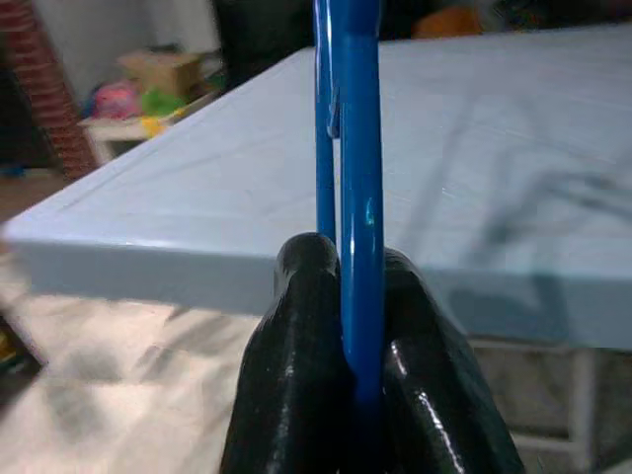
Q: Would you say the spot at [107, 396] or the spot at [445, 275] is farther from the camera?
A) the spot at [107, 396] B) the spot at [445, 275]
A: A
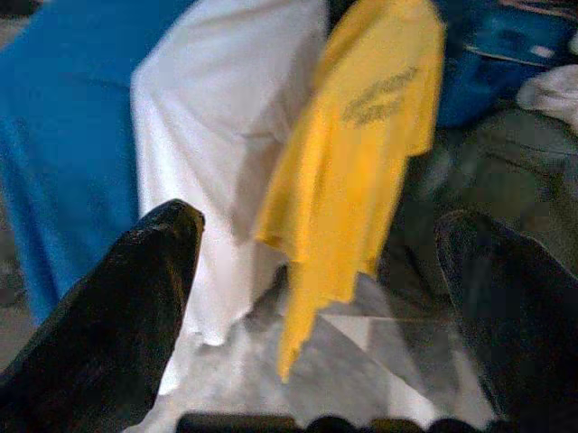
Q: Would you say the spot at [224, 228] or the spot at [379, 327] is farther from the camera?
A) the spot at [379, 327] B) the spot at [224, 228]
A: A
